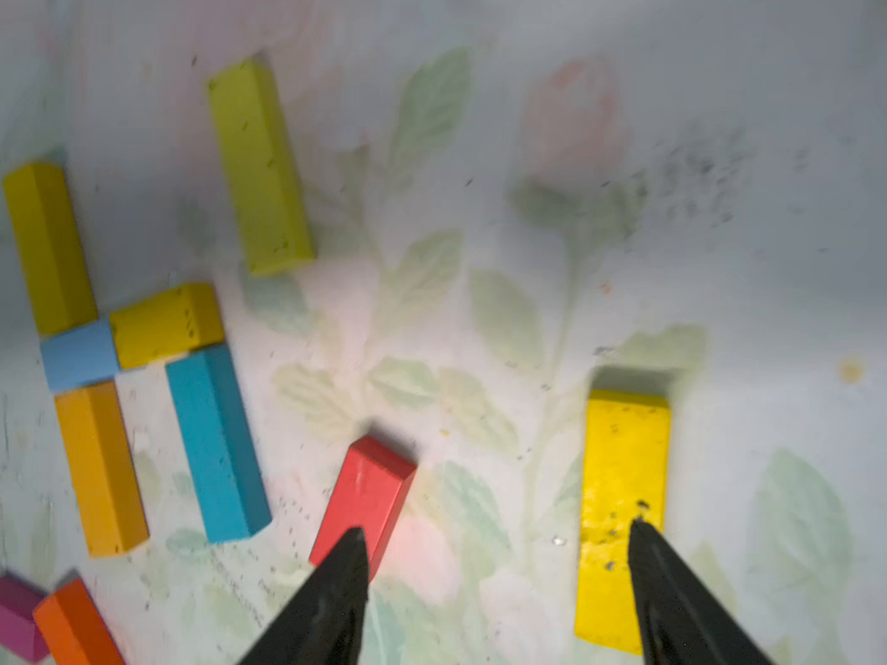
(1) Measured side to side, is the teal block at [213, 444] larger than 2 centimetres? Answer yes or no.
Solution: Yes
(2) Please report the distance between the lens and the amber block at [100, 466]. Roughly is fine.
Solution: 24 centimetres
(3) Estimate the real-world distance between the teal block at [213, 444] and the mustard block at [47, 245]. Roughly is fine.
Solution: 15 centimetres
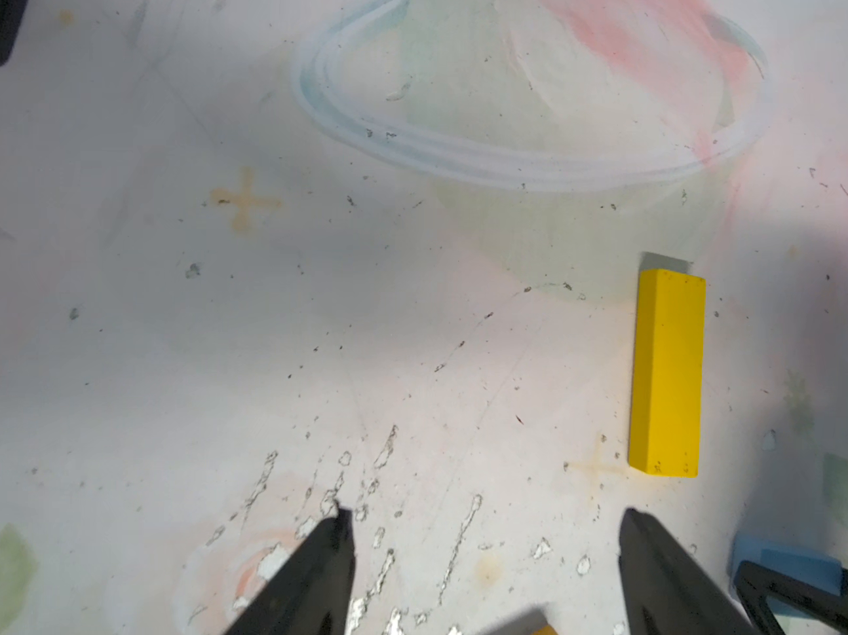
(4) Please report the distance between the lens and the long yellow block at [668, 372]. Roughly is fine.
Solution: 21 centimetres
